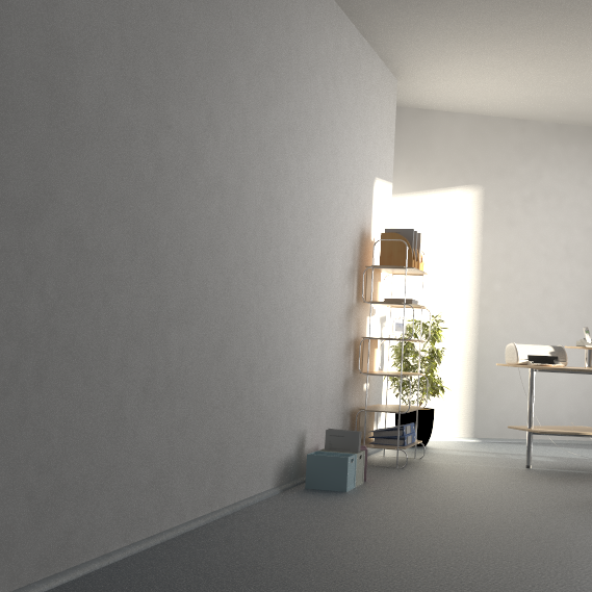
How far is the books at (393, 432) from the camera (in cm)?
661.0
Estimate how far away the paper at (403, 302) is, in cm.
678.0
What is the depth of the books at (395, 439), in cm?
660.3
